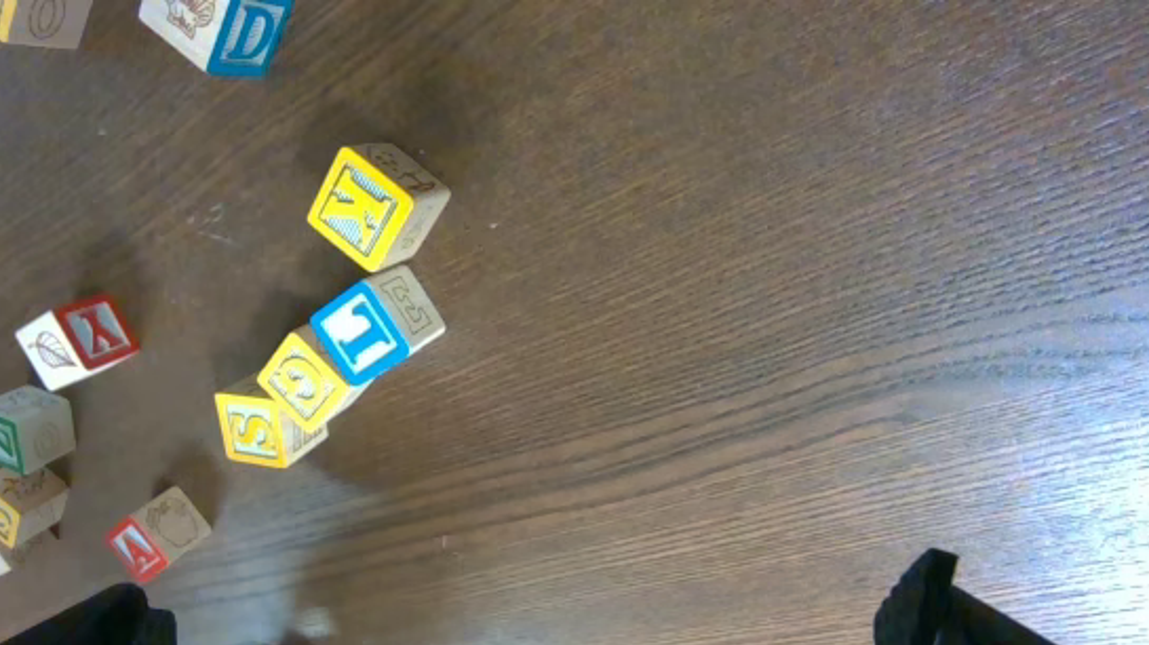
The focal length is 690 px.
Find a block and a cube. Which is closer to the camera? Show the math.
Block: at (22, 420), depth ≈ 33.1 cm
Cube: at (79, 340), depth ≈ 29.8 cm
Comparison: 29.8 < 33.1
Closer to the camera: cube
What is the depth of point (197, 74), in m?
0.261
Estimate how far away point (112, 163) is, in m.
0.290
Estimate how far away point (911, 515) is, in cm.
22.5
